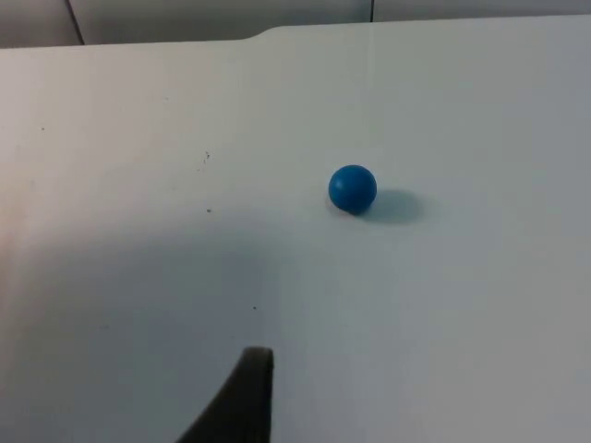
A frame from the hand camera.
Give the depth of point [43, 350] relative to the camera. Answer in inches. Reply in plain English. The range from the camera to point [43, 350] is 17.8 in.
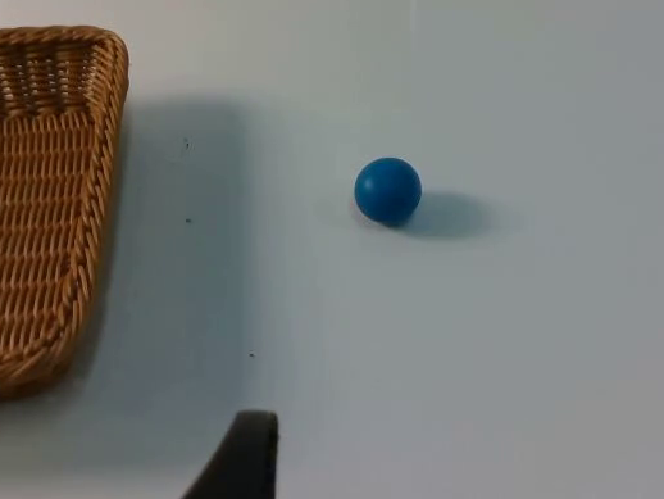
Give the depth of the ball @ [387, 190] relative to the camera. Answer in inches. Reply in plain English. The range from the camera to the ball @ [387, 190] is 20.0 in.
